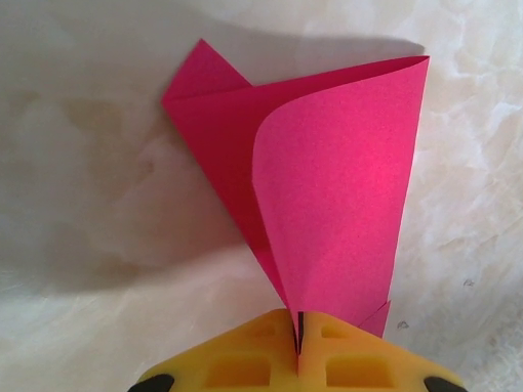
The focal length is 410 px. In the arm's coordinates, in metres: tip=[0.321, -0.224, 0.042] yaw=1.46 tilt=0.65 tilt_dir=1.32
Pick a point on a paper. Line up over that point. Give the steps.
Paper: at (306, 157)
Spot straight below the gripper: (238, 266)
Offset right in the picture ≈ 0.020 m
Offset up in the picture ≈ 0.030 m
Picture right, in the arm's axes = (cos(yaw), sin(yaw)) = (cos(1.46), sin(1.46)) = (0.111, 0.994)
Picture up, in the arm's axes = (-sin(yaw), cos(yaw)) = (-0.994, 0.111)
Move = offset right · picture right + offset up · picture up = 0.020 · (0.111, 0.994) + 0.030 · (-0.994, 0.111) = (-0.028, 0.023) m
Target = tip + move = (0.321, -0.224) + (-0.028, 0.023) = (0.293, -0.201) m
Distance to move = √((-0.028)² + 0.023²) = 0.036 m
Lined up before moving (within 0.02 m)? 0.036 ≥ 0.02, so no
